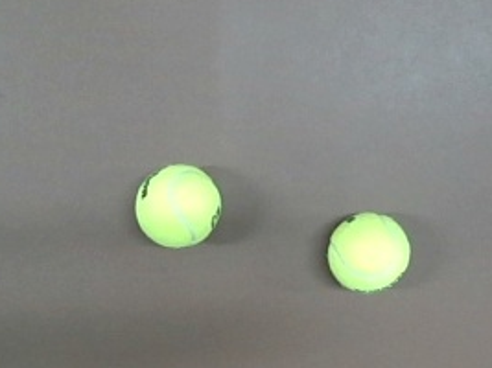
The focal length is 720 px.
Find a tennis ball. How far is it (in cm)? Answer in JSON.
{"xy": [179, 199], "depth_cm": 54.8}
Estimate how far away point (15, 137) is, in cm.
59.5
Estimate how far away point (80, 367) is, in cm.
62.7
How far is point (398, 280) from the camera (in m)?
0.63
